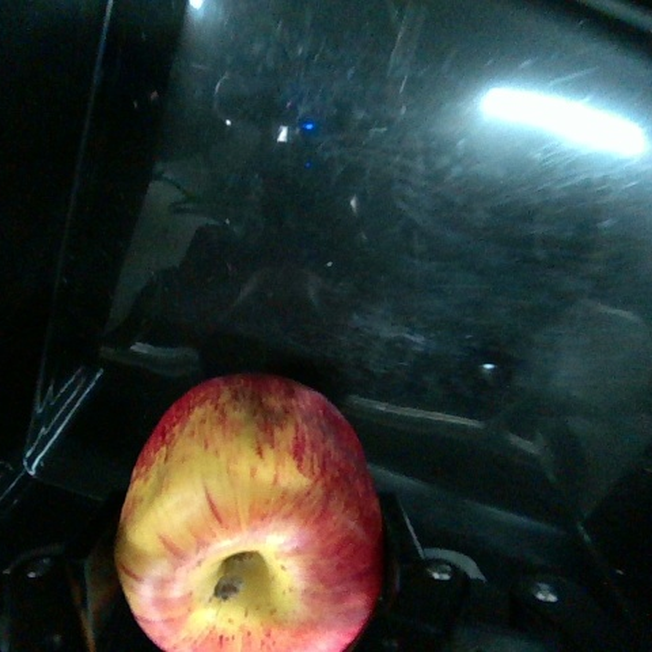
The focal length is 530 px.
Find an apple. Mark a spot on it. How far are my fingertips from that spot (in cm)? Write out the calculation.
Where the fingertips would meet: pixel (253, 530), depth ≈ 16.4 cm
Apple: pixel (250, 516), depth ≈ 11.8 cm
Forward = object depth - fingertip depth = 11.8 - 16.4 = -4.6 cm
Right of the fingertips ≈ 0.2 cm
Down from the fingertips ≈ -2.1 cm
Distance = sqrt(forward^2 + right^2 + down^2) = sqrt((-4.6)^2 + 0.2^2 + (-2.1)^2) = 5.1 cm
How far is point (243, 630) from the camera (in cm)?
13.0
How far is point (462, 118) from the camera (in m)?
0.148
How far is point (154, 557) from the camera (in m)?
0.120
